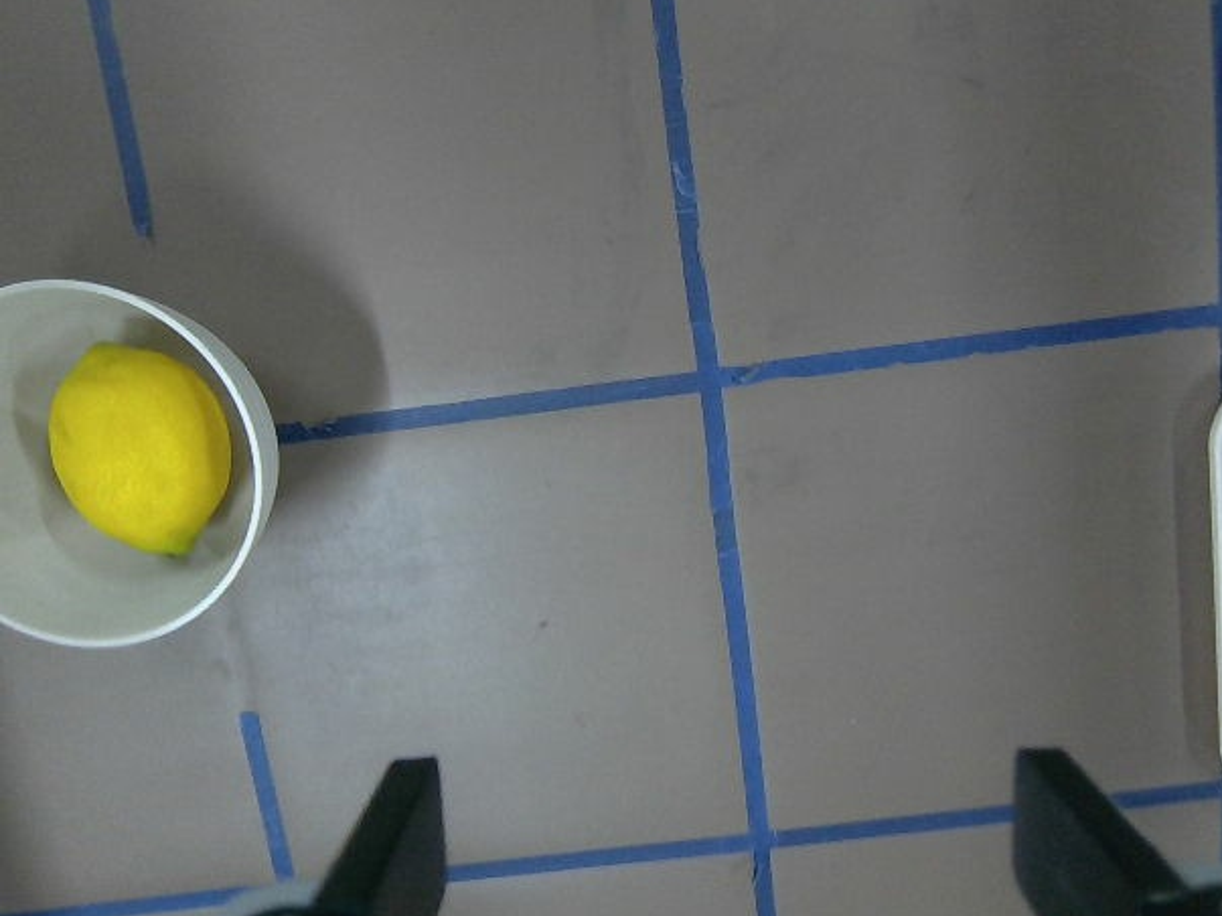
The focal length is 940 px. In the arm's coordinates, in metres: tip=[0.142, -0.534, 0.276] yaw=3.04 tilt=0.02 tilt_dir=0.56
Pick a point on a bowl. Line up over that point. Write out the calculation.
Bowl: at (124, 619)
Spot straight below the gripper: (689, 484)
Error right in the picture ≈ -0.242 m
Error up in the picture ≈ -0.045 m
Picture right, in the arm's axes = (cos(yaw), sin(yaw)) = (cos(3.04), sin(3.04)) = (-0.995, 0.101)
Picture up, in the arm's axes = (-sin(yaw), cos(yaw)) = (-0.101, -0.995)
Move = error right × picture right + error up × picture up = -0.242 × (-0.995, 0.101) + (-0.045) × (-0.101, -0.995) = (0.245, 0.020) m
Target = tip + move = (0.142, -0.534) + (0.245, 0.020) = (0.387, -0.514) m
Length of the move = √(0.245² + 0.020²) = 0.246 m
Lined up already (within 0.02 m)? 0.246 ≥ 0.02, so no
